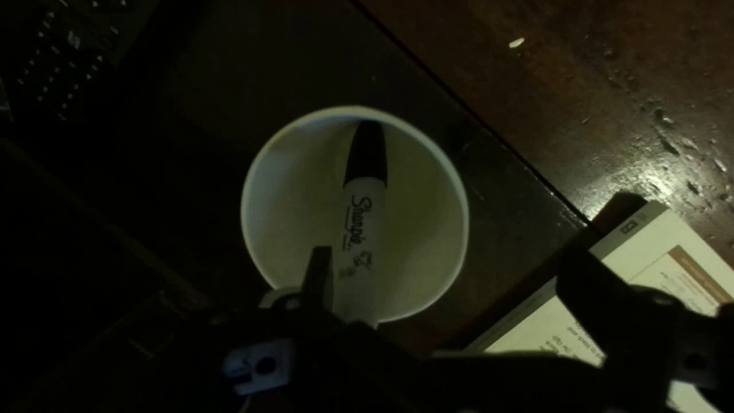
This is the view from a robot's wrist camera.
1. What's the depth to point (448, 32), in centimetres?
roughly 24.1 centimetres
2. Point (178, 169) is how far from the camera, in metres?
roughly 0.282 metres
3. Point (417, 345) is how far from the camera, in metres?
roughly 0.297 metres
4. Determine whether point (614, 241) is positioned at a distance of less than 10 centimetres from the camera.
no
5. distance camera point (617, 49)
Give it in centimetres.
roughly 23.6 centimetres
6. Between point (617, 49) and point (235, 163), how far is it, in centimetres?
roughly 23.8 centimetres
